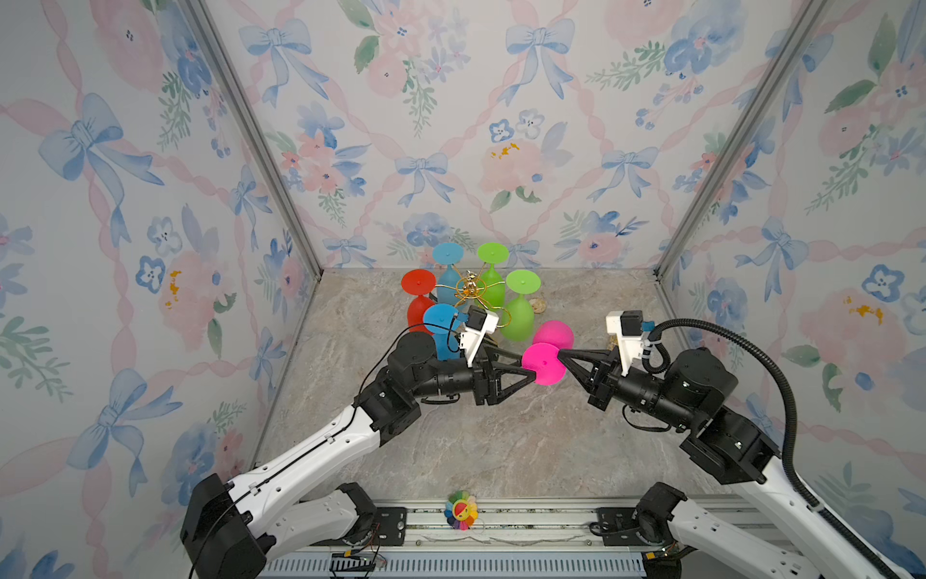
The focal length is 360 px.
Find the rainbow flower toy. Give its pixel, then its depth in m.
(461, 510), 0.768 m
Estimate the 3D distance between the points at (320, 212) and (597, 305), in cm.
90.4
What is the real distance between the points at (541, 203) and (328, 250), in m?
0.711
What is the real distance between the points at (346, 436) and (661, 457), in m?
0.742
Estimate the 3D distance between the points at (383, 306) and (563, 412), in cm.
61.9
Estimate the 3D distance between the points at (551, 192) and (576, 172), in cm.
8.7
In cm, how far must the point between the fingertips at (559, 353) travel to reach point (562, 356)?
0.8
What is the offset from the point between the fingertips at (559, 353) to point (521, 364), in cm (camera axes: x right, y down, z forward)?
-5.9, 2.2, 3.0
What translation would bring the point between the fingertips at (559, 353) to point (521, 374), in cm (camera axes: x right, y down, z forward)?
-6.8, 3.0, -2.7
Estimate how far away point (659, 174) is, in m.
1.000
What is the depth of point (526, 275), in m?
0.803
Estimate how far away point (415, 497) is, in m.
0.800
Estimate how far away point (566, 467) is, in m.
0.841
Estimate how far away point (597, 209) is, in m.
1.089
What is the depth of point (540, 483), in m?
0.817
